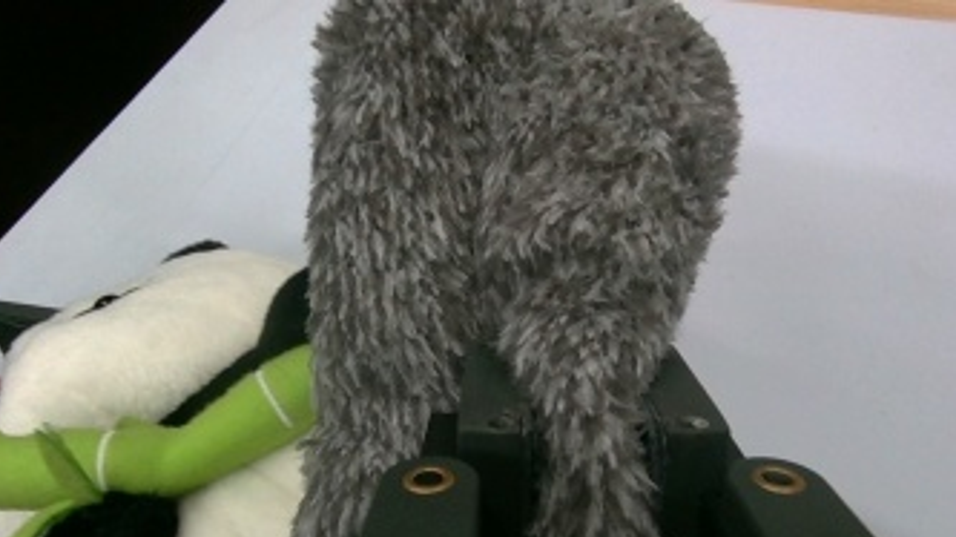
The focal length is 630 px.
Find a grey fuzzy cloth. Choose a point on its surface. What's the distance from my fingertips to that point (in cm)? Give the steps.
Where the fingertips would meet: pixel (564, 380), depth ≈ 11.2 cm
Grey fuzzy cloth: pixel (512, 185), depth ≈ 10.2 cm
Forward = object depth − fingertip depth = 10.2 − 11.2 = -1.0 cm
Right of the fingertips ≈ -0.9 cm
Down from the fingertips ≈ -3.2 cm
Distance = √(forward² + right² + down²) = √((-1.0)² + (-0.9)² + (-3.2)²) = 3.5 cm
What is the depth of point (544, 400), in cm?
8.6
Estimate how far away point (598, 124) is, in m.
0.097
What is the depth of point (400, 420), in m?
0.105
